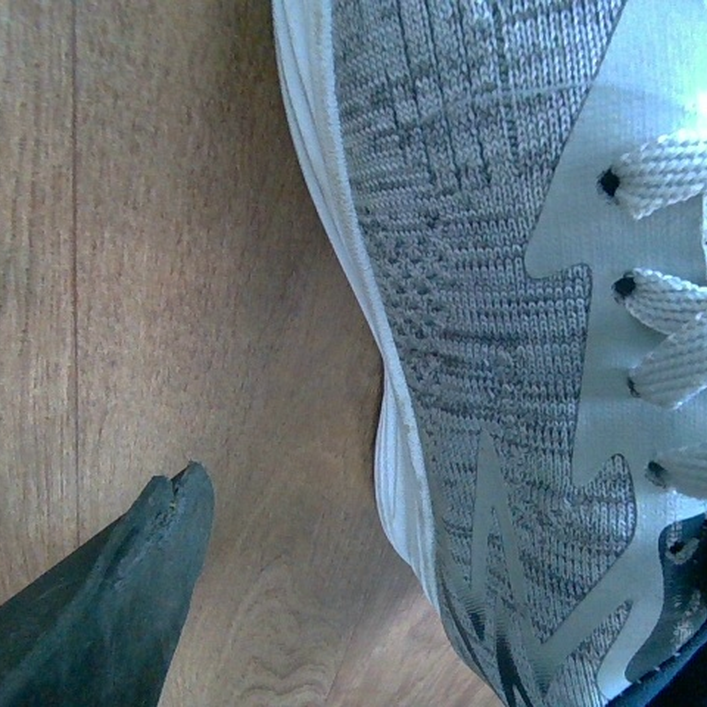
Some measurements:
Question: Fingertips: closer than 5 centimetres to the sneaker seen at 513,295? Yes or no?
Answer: yes

